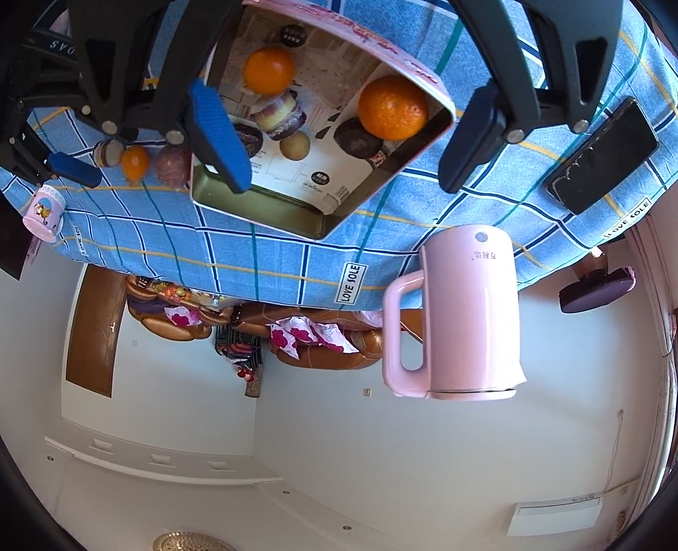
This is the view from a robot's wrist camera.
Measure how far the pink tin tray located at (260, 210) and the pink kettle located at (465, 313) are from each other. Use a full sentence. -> The distance separating the pink tin tray located at (260, 210) and the pink kettle located at (465, 313) is roughly 256 millimetres.
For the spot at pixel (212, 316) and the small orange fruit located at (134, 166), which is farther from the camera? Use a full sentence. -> Of the pair the spot at pixel (212, 316) and the small orange fruit located at (134, 166), the one farther out is the spot at pixel (212, 316).
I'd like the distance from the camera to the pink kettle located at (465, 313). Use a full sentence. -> Measured from the camera, the pink kettle located at (465, 313) is 275 millimetres away.
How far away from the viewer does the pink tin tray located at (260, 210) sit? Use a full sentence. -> The pink tin tray located at (260, 210) lies at roughly 261 millimetres from the camera.
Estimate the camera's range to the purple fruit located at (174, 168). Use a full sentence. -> The depth of the purple fruit located at (174, 168) is 185 millimetres.
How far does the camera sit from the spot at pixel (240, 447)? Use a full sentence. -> The spot at pixel (240, 447) sits 3453 millimetres from the camera.
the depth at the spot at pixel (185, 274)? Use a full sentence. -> From the lens, the spot at pixel (185, 274) is about 410 millimetres away.
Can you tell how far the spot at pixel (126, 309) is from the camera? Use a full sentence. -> Along the camera's viewing axis, the spot at pixel (126, 309) is 2873 millimetres out.
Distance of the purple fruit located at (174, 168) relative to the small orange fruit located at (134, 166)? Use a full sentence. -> The small orange fruit located at (134, 166) and the purple fruit located at (174, 168) are 74 millimetres apart.
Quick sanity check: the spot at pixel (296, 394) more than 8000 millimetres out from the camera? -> No.
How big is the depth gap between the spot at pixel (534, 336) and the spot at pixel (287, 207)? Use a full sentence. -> Seen from the camera, the spot at pixel (534, 336) lies further off than the spot at pixel (287, 207) by about 1302 millimetres.
